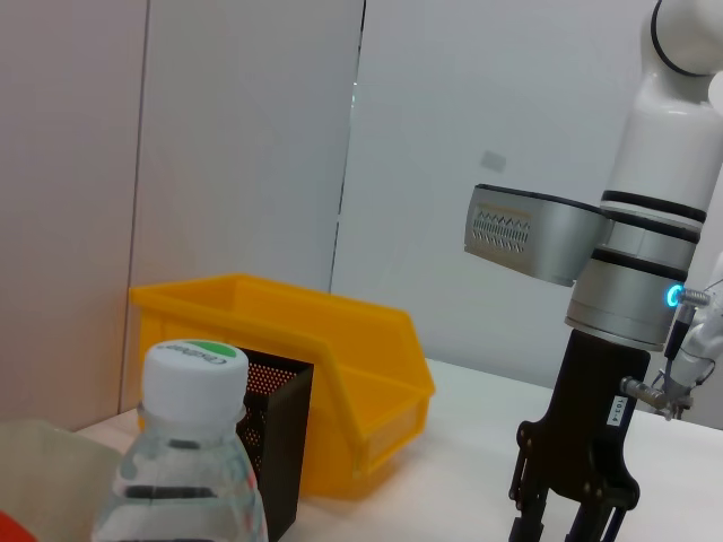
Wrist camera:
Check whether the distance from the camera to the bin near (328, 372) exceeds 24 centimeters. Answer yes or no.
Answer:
Yes.
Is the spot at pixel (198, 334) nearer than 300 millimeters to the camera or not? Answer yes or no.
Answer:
No.
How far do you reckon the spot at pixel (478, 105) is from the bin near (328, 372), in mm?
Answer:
520 millimeters.
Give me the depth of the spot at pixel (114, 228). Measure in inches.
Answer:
21.8 inches.
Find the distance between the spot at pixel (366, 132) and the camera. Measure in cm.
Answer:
92.9 centimeters.
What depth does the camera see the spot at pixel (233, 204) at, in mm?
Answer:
706 millimeters.
